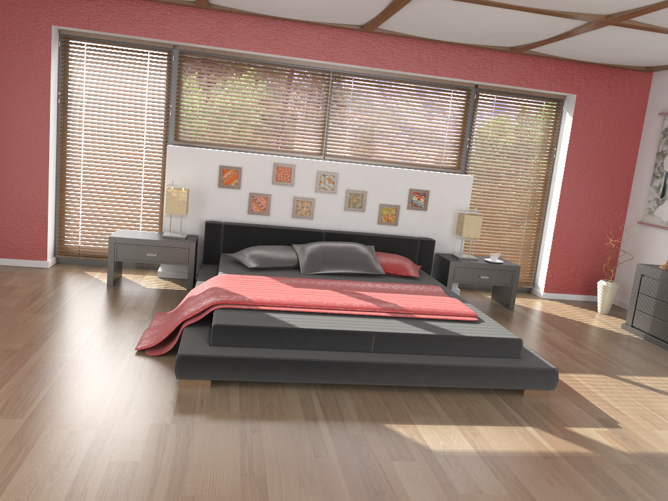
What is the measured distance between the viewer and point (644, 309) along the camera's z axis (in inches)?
196

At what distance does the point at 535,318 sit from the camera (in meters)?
5.28

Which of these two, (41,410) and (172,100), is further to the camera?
(172,100)

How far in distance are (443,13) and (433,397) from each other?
268 cm

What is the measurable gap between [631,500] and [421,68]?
415 centimetres

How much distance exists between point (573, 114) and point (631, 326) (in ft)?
7.11

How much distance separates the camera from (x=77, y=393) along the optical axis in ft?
9.42

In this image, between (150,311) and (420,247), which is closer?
(150,311)

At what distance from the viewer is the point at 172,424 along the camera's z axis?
8.74ft

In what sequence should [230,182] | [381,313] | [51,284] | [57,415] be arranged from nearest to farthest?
[57,415] → [381,313] → [51,284] → [230,182]

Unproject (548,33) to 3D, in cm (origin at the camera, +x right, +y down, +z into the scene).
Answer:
(165, -167, 448)

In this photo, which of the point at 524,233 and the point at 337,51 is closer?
the point at 337,51

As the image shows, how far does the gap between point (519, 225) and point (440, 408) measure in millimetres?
3484

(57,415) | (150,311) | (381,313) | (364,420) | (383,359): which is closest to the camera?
(57,415)

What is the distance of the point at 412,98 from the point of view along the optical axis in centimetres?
571

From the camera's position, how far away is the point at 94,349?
346 cm

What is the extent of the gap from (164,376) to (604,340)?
356cm

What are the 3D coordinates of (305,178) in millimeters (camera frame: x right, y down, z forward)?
(-268, -667, 5405)

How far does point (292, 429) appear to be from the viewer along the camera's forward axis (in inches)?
108

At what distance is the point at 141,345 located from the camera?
3.51 meters

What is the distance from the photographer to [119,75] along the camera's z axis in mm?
5222

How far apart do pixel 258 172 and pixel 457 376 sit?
2843mm

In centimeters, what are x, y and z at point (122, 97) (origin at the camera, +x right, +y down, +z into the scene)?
(-192, -139, 528)
